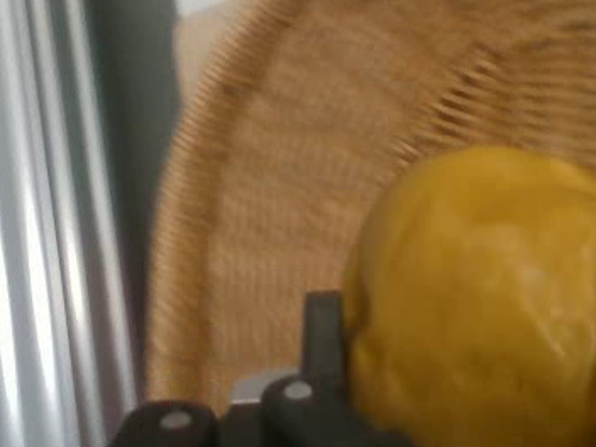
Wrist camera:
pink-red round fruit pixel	not in this picture
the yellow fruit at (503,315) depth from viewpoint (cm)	15.2
